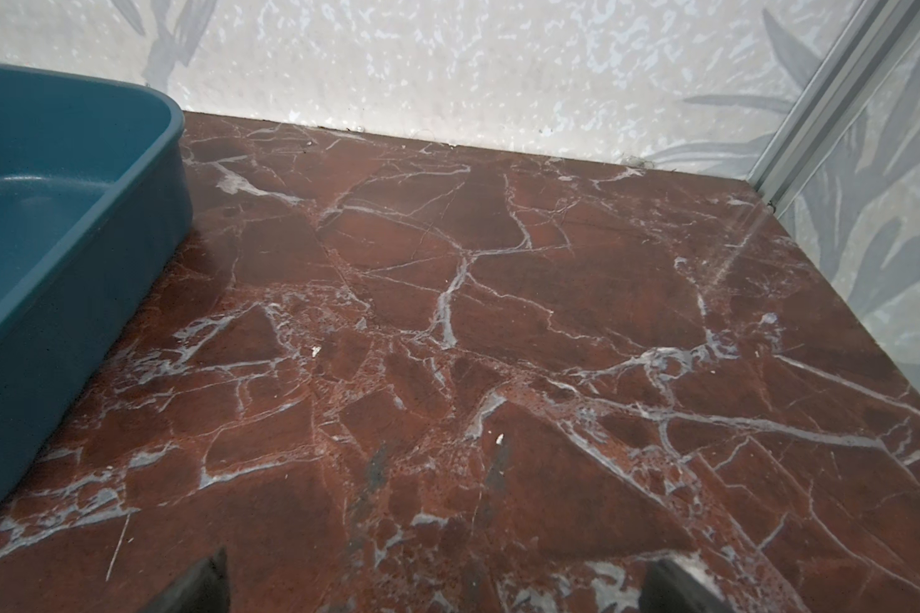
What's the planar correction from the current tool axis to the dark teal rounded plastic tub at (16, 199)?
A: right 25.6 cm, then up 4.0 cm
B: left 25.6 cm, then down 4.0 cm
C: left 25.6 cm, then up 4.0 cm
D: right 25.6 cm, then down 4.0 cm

C: left 25.6 cm, then up 4.0 cm

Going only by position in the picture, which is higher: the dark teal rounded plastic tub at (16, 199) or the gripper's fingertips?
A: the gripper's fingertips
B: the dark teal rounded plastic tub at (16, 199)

B: the dark teal rounded plastic tub at (16, 199)

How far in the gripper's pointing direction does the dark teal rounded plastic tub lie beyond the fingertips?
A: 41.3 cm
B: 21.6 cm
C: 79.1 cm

B: 21.6 cm

